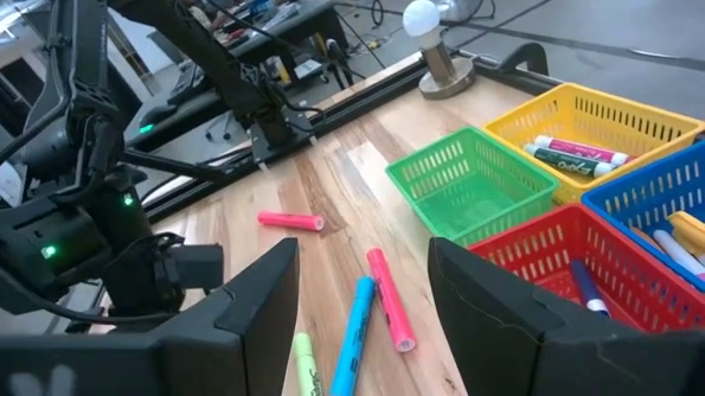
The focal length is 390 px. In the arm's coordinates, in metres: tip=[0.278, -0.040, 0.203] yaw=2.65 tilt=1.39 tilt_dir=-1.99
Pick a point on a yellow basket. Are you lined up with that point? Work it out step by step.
Yellow basket: pixel (584, 116)
Spot straight below the gripper: below the image
Gap right in the image ≈ 0.223 m
Gap up in the image ≈ 0.311 m
Image right, in the arm's axes = (cos(yaw), sin(yaw)) = (cos(2.65), sin(2.65)) = (-0.882, 0.472)
Image up, in the arm's axes = (-sin(yaw), cos(yaw)) = (-0.472, -0.882)
Move = gap right × image right + gap up × image up = 0.223 × (-0.882, 0.472) + 0.311 × (-0.472, -0.882) = (-0.343, -0.169) m
Goal = tip + move = (0.278, -0.040) + (-0.343, -0.169) = (-0.065, -0.209) m
Distance to move = √((-0.343)² + (-0.169)²) = 0.382 m
Lined up (within 0.02 m)? 0.382 ≥ 0.02, so no
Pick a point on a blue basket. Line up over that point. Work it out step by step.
Blue basket: pixel (659, 190)
Spot straight below the gripper: below the image
Gap right in the image ≈ 0.202 m
Gap up in the image ≈ 0.168 m
Image right, in the arm's axes = (cos(yaw), sin(yaw)) = (cos(2.65), sin(2.65)) = (-0.882, 0.472)
Image up, in the arm's axes = (-sin(yaw), cos(yaw)) = (-0.472, -0.882)
Move = gap right × image right + gap up × image up = 0.202 × (-0.882, 0.472) + 0.168 × (-0.472, -0.882) = (-0.257, -0.053) m
Goal = tip + move = (0.278, -0.040) + (-0.257, -0.053) = (0.021, -0.093) m
Distance to move = √((-0.257)² + (-0.053)²) = 0.262 m
Lined up before moving (within 0.02 m)? 0.262 ≥ 0.02, so no
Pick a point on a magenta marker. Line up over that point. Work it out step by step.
Magenta marker: pixel (582, 151)
Spot straight below the gripper: below the image
Gap right in the image ≈ 0.195 m
Gap up in the image ≈ 0.264 m
Image right, in the arm's axes = (cos(yaw), sin(yaw)) = (cos(2.65), sin(2.65)) = (-0.882, 0.472)
Image up, in the arm's axes = (-sin(yaw), cos(yaw)) = (-0.472, -0.882)
Move = gap right × image right + gap up × image up = 0.195 × (-0.882, 0.472) + 0.264 × (-0.472, -0.882) = (-0.297, -0.141) m
Goal = tip + move = (0.278, -0.040) + (-0.297, -0.141) = (-0.019, -0.181) m
Distance to move = √((-0.297)² + (-0.141)²) = 0.329 m
Lined up before moving (within 0.02 m)? 0.329 ≥ 0.02, so no
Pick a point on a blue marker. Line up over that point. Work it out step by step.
Blue marker: pixel (347, 364)
Spot straight below the gripper: below the image
Gap right in the image ≈ -0.074 m
Gap up in the image ≈ 0.109 m
Image right, in the arm's axes = (cos(yaw), sin(yaw)) = (cos(2.65), sin(2.65)) = (-0.882, 0.472)
Image up, in the arm's axes = (-sin(yaw), cos(yaw)) = (-0.472, -0.882)
Move = gap right × image right + gap up × image up = -0.074 × (-0.882, 0.472) + 0.109 × (-0.472, -0.882) = (0.014, -0.131) m
Goal = tip + move = (0.278, -0.040) + (0.014, -0.131) = (0.292, -0.171) m
Distance to move = √(0.014² + (-0.131)²) = 0.132 m
Lined up before moving (within 0.02 m)? 0.132 ≥ 0.02, so no
